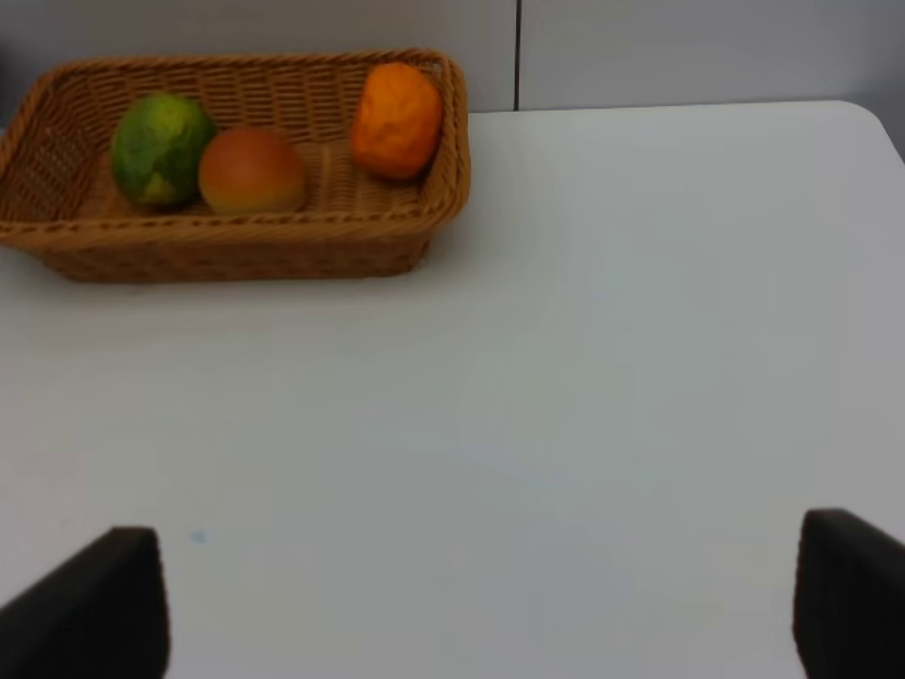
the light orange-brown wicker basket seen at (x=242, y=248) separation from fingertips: 41.8cm
